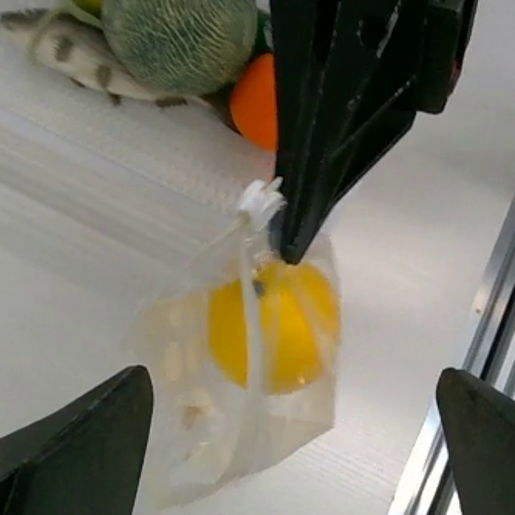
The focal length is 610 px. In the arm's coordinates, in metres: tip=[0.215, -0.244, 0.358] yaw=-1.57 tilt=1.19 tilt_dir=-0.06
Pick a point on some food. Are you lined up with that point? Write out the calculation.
Food: pixel (299, 302)
Where the gripper would land, going straight down: (273, 416)
Offset right in the image ~ 0.008 m
Offset up in the image ~ 0.040 m
Image right, in the arm's axes = (cos(yaw), sin(yaw)) = (cos(-1.57), sin(-1.57)) = (0.001, -1.000)
Image up, in the arm's axes = (-sin(yaw), cos(yaw)) = (1.000, 0.001)
Move = offset right * image right + offset up * image up = 0.008 * (0.001, -1.000) + 0.040 * (1.000, 0.001) = (0.040, -0.008) m
Goal = tip + move = (0.215, -0.244) + (0.040, -0.008) = (0.255, -0.252) m
Distance to move = sqrt(0.040**2 + (-0.008)**2) = 0.041 m
Lined up (within 0.02 m)? 0.041 >= 0.02, so no
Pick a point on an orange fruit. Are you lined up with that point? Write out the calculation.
Orange fruit: pixel (254, 93)
Where the gripper would land, going straight down: (273, 416)
Offset right in the image ~ -0.003 m
Offset up in the image ~ 0.280 m
Image right, in the arm's axes = (cos(yaw), sin(yaw)) = (cos(-1.57), sin(-1.57)) = (0.001, -1.000)
Image up, in the arm's axes = (-sin(yaw), cos(yaw)) = (1.000, 0.001)
Move = offset right * image right + offset up * image up = -0.003 * (0.001, -1.000) + 0.280 * (1.000, 0.001) = (0.280, 0.003) m
Goal = tip + move = (0.215, -0.244) + (0.280, 0.003) = (0.495, -0.241) m
Distance to move = sqrt(0.280**2 + 0.003**2) = 0.280 m
Lined up (within 0.02 m)? 0.280 >= 0.02, so no
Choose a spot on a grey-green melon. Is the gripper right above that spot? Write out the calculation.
Grey-green melon: pixel (178, 3)
Where the gripper would land, going straight down: (273, 416)
Offset right in the image ~ -0.061 m
Offset up in the image ~ 0.300 m
Image right, in the arm's axes = (cos(yaw), sin(yaw)) = (cos(-1.57), sin(-1.57)) = (0.001, -1.000)
Image up, in the arm's axes = (-sin(yaw), cos(yaw)) = (1.000, 0.001)
Move = offset right * image right + offset up * image up = -0.061 * (0.001, -1.000) + 0.300 * (1.000, 0.001) = (0.300, 0.061) m
Goal = tip + move = (0.215, -0.244) + (0.300, 0.061) = (0.515, -0.183) m
Distance to move = sqrt(0.300**2 + 0.061**2) = 0.306 m
Lined up (within 0.02 m)? 0.306 >= 0.02, so no
